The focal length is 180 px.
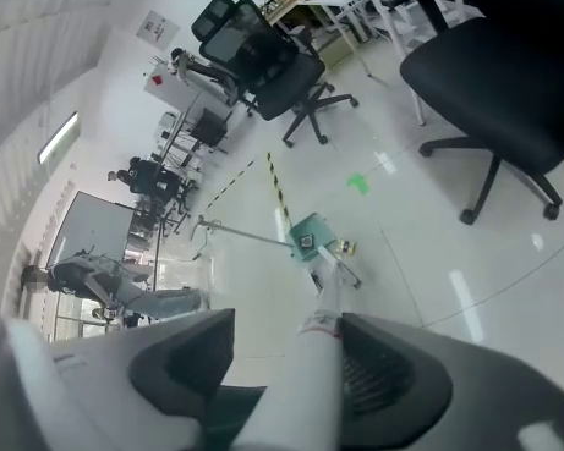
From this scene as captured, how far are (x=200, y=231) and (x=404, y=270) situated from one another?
7.879 ft

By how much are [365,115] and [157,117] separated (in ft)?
13.578

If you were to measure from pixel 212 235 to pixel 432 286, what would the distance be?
6.909 feet

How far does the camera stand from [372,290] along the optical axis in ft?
2.657

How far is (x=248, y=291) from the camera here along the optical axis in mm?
1420

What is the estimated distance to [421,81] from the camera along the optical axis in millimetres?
370

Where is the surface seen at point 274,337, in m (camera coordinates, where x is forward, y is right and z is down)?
(1.124, -0.052, 0.752)

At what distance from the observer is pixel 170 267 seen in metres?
3.071

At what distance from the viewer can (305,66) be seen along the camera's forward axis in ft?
3.055

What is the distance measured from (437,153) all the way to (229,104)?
3593mm

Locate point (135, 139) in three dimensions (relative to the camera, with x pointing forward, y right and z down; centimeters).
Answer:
(338.1, -335.5, -195.0)

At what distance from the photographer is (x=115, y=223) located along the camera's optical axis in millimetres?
2222

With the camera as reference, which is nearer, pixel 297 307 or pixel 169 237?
pixel 297 307

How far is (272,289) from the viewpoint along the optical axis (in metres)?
1.258

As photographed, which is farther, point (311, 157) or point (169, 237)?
point (169, 237)

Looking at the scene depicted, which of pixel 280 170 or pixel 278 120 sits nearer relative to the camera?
pixel 280 170

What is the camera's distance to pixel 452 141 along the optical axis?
59.0 centimetres
